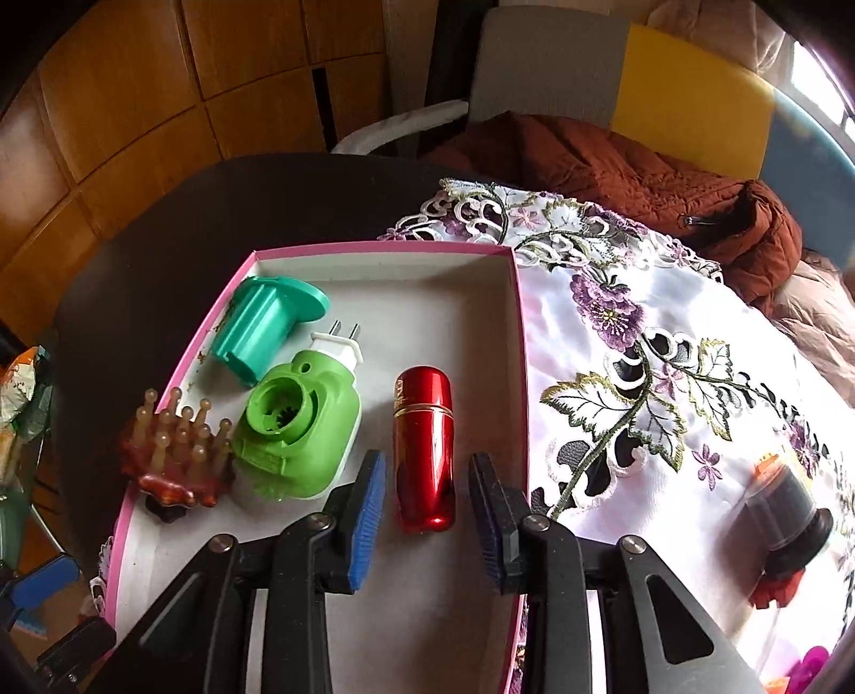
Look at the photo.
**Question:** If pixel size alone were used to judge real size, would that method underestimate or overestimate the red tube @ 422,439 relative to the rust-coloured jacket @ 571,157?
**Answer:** Overestimate.

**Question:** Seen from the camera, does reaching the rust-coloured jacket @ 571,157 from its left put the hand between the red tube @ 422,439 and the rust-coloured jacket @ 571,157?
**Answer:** Yes.

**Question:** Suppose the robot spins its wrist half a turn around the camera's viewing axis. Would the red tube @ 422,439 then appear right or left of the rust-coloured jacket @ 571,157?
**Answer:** Right.

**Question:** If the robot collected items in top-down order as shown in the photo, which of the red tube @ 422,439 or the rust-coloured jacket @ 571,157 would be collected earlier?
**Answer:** The rust-coloured jacket.

